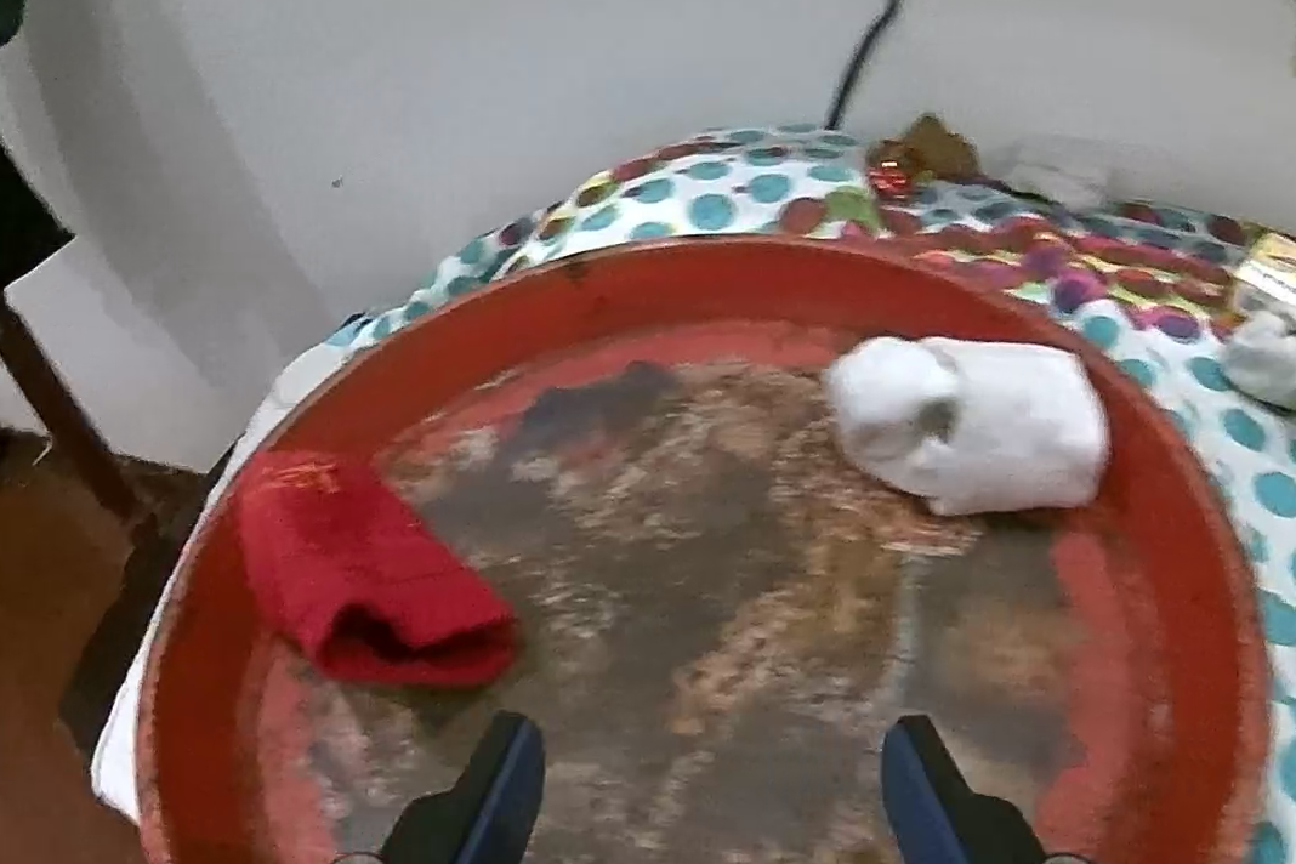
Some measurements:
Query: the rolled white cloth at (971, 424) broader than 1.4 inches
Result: yes
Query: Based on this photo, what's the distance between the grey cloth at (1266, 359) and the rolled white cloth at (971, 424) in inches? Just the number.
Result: 6.7
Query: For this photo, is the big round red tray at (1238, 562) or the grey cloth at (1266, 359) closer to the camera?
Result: big round red tray
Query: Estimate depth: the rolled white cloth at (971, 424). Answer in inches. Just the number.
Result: 8.3
